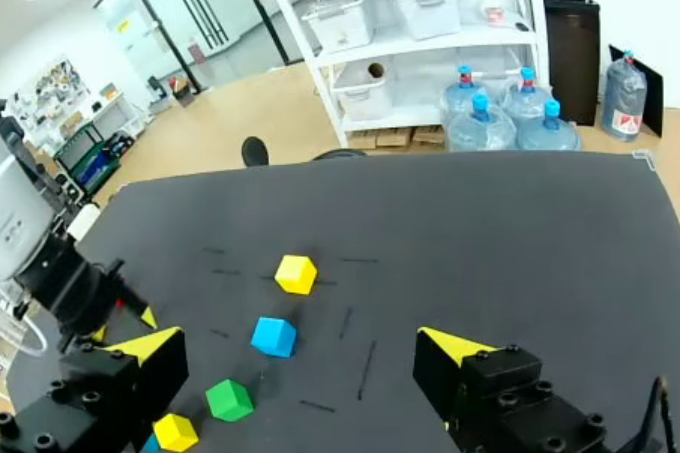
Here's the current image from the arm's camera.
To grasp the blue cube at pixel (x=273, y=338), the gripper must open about 3.9 centimeters.
